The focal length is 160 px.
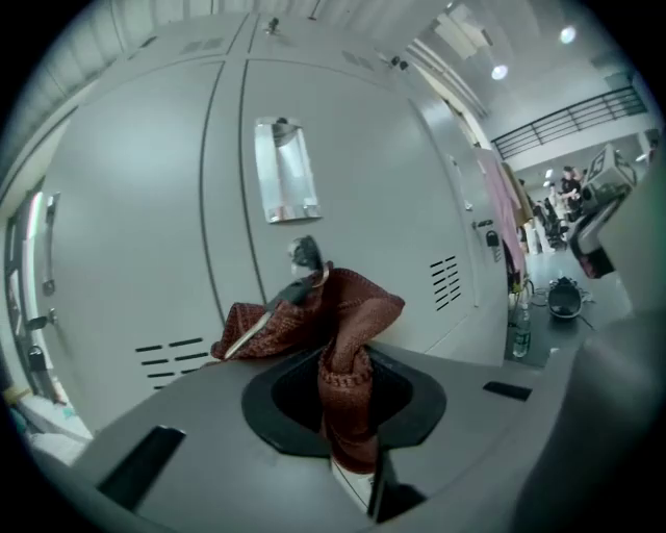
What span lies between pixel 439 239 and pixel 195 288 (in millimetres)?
256

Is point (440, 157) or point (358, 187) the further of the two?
point (440, 157)

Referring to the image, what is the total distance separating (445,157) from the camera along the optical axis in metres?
0.216

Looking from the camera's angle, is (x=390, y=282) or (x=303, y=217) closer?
(x=303, y=217)

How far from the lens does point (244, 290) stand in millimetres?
101

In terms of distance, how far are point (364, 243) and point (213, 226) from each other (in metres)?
0.122

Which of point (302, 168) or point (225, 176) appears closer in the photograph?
point (225, 176)

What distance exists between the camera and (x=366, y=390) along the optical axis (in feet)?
0.210

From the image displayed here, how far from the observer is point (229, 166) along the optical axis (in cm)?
9.8

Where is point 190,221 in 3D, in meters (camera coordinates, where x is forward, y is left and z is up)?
(0.088, 0.104, 0.032)

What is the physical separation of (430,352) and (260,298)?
0.204 metres

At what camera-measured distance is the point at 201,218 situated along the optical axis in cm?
9.1

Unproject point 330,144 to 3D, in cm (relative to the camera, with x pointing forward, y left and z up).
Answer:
(13.2, 0.4, 11.9)

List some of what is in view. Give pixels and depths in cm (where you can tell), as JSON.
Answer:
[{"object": "key", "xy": [303, 253], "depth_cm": 11.5}, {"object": "cloth", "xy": [338, 344]}]

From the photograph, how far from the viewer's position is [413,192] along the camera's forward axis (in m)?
0.169

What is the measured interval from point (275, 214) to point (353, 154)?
103 millimetres

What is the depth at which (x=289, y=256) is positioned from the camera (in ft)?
0.374

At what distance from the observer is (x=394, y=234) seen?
0.499 ft
